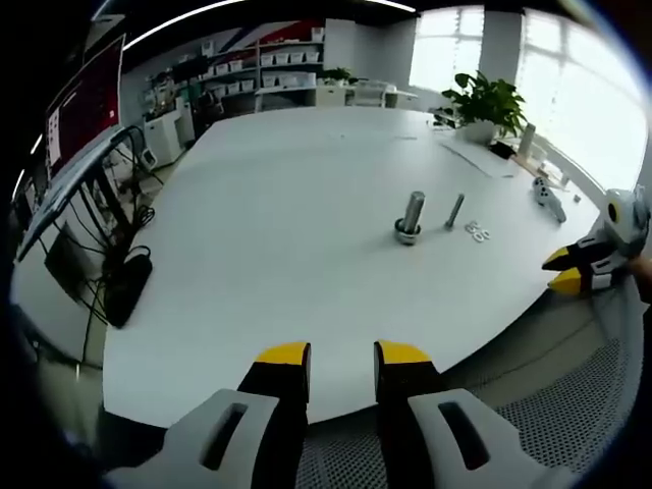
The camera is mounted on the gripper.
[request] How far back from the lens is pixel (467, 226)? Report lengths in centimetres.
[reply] 30.1 centimetres
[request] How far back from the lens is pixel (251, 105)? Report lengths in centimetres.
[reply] 354.3 centimetres
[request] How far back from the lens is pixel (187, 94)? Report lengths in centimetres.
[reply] 226.0 centimetres
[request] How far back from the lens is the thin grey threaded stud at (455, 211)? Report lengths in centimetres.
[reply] 26.8 centimetres
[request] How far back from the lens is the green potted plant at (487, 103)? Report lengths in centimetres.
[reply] 58.9 centimetres
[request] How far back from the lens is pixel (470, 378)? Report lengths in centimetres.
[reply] 15.2 centimetres
